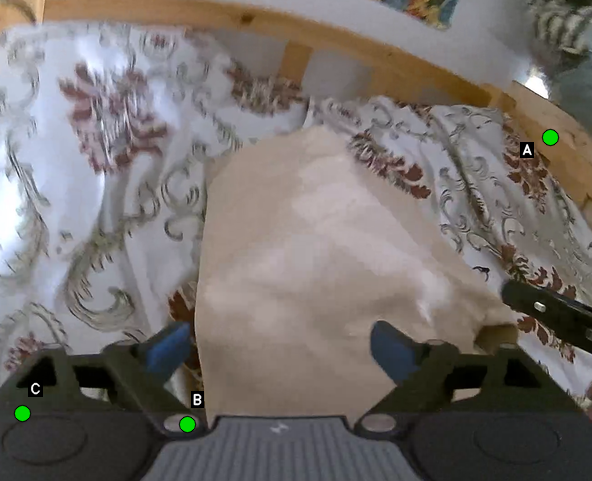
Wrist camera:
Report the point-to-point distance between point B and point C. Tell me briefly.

Best guess: 3.8 cm.

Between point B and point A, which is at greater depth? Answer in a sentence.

My answer is point A.

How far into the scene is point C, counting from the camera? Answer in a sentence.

The camera is 4.7 cm from point C.

